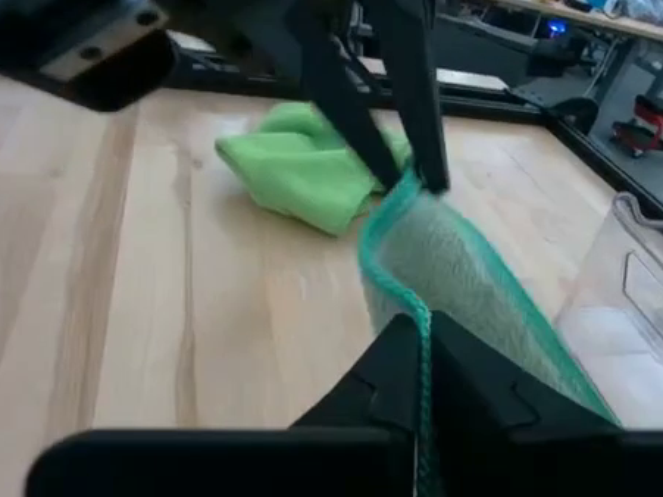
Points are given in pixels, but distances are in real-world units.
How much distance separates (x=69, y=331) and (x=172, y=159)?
7.63 inches

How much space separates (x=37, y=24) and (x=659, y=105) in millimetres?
3654

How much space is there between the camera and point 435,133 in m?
0.108

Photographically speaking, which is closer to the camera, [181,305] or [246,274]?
[181,305]

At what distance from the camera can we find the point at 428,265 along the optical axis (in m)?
0.115

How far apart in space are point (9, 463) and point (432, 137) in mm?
232

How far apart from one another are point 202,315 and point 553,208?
1.247ft

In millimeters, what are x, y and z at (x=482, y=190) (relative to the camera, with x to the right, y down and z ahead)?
(161, -62, 492)

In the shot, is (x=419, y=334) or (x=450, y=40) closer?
(x=419, y=334)

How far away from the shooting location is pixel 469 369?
0.073 meters

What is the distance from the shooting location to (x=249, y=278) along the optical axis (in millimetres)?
332

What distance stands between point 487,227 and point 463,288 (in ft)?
1.143

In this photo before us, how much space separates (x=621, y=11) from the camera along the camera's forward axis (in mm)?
2434

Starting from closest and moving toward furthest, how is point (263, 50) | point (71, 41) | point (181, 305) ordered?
point (263, 50) → point (71, 41) → point (181, 305)

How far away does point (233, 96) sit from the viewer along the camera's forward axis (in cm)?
54.5

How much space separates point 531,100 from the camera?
682mm

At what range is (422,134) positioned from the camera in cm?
10.9

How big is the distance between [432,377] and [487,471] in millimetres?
27

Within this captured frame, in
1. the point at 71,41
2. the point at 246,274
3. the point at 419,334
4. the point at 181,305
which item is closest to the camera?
the point at 419,334

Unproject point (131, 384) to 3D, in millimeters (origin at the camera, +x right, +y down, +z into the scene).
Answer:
(-105, 71, 258)

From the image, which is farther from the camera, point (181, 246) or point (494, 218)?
point (494, 218)

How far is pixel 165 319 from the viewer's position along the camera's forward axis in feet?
0.963

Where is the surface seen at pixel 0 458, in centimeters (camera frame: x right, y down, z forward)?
(-14.6, 9.3, 22.1)
